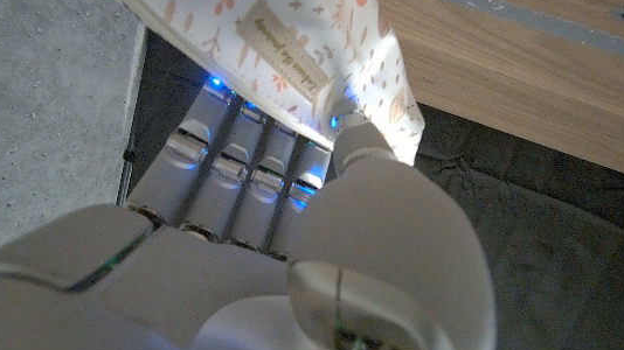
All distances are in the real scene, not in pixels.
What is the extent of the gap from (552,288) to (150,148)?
3.379 ft

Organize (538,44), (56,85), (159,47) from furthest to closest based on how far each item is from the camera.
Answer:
(159,47) > (56,85) > (538,44)

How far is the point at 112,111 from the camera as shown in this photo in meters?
0.55

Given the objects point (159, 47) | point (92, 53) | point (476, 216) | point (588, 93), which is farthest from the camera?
point (476, 216)

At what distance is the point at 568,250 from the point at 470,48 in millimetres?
600

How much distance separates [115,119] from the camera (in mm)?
565

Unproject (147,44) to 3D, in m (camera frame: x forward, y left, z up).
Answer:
(0.593, 0.396, 0.289)

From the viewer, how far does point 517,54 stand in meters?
0.32

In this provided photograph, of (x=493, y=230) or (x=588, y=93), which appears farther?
(x=493, y=230)

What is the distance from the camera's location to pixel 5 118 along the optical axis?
1.134 ft

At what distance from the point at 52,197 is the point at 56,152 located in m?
0.09

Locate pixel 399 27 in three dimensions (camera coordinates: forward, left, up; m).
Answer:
(0.333, -0.104, 0.167)

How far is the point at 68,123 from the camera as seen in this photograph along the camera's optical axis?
0.45m

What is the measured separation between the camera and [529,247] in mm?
661

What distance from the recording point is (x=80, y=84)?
0.46m

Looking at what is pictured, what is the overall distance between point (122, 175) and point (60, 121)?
22.4 cm

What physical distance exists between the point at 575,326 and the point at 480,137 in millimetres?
491

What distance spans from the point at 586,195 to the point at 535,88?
0.44m

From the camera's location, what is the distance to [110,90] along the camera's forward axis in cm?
53.0

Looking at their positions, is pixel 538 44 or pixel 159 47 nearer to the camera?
pixel 538 44

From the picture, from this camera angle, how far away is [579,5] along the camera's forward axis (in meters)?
0.24

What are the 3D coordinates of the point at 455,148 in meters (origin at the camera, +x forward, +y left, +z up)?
(0.622, -0.319, 0.054)

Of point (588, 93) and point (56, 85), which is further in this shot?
point (56, 85)
